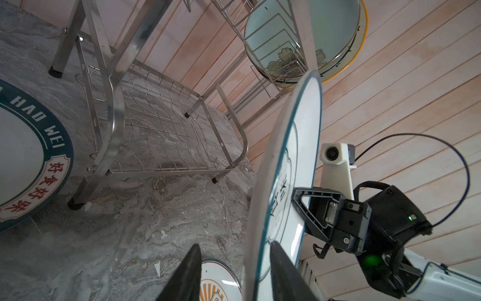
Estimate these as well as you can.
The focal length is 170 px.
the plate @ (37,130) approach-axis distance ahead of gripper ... 14.9 cm
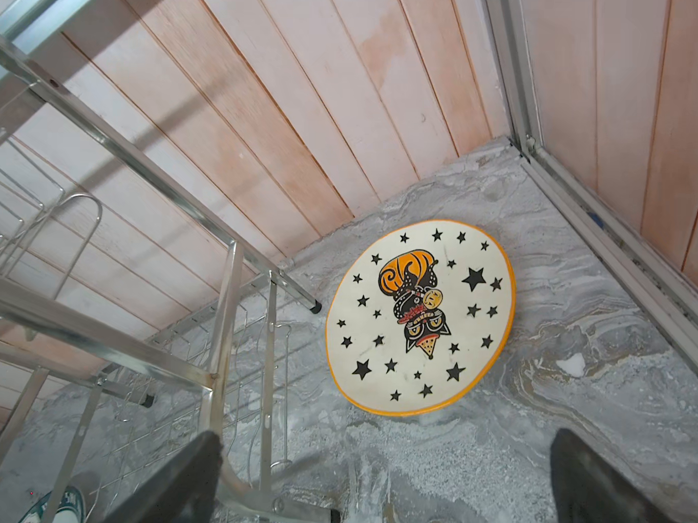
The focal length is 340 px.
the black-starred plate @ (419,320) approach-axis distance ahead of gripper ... 25.1 cm
